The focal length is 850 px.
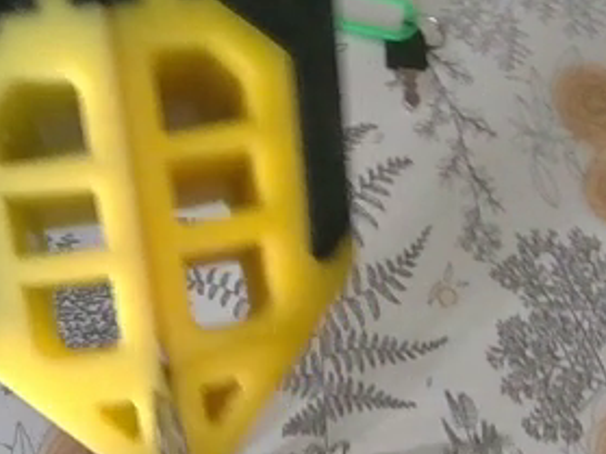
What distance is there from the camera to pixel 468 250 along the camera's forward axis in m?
0.335

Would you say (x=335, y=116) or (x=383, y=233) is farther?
(x=383, y=233)

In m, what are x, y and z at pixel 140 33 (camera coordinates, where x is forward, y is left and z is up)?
(0.089, 0.018, 0.021)

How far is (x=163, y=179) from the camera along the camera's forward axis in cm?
9.3

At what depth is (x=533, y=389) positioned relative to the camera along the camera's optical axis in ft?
1.052

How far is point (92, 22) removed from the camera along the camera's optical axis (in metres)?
0.088

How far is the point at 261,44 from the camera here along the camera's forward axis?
94 mm

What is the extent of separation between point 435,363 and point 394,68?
123mm

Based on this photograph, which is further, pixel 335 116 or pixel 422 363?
pixel 422 363

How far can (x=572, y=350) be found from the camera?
33.0cm

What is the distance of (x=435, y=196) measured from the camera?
340 mm

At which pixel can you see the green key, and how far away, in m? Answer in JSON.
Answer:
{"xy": [376, 16], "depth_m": 0.358}

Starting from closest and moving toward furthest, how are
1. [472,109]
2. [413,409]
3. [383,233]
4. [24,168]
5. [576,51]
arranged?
[24,168] → [413,409] → [383,233] → [472,109] → [576,51]

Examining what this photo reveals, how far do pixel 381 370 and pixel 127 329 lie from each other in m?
0.221

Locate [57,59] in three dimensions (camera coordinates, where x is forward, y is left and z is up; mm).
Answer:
(88, 26, 18)

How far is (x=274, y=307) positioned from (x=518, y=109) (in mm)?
284

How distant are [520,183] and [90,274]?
28.1 cm

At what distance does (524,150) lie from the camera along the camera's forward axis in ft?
1.174
